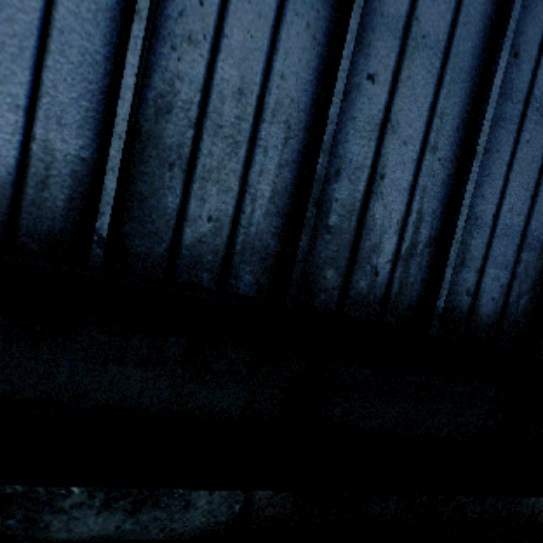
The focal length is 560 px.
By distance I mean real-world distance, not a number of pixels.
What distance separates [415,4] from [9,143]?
320 cm

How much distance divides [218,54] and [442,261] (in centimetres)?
249

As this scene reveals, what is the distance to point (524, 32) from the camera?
16.6 feet

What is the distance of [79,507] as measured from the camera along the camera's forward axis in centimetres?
406

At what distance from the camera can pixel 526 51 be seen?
16.7 feet

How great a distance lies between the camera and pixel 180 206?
163 inches

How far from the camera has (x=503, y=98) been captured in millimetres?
5064

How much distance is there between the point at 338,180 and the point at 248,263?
39.5 inches

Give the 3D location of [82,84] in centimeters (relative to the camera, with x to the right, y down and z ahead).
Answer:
(-116, -115, 388)

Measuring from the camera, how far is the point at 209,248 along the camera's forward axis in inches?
167

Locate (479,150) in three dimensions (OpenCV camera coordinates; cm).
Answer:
(185, -103, 488)

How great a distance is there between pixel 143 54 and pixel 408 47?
2.10 m

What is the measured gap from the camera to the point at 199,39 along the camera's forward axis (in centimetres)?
410

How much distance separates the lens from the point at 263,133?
4.32 metres

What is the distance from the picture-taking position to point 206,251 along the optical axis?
424cm

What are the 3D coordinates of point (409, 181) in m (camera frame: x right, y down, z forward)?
(1.21, -0.74, 4.80)

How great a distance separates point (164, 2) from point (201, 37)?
29 cm

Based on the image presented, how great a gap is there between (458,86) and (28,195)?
11.5 feet
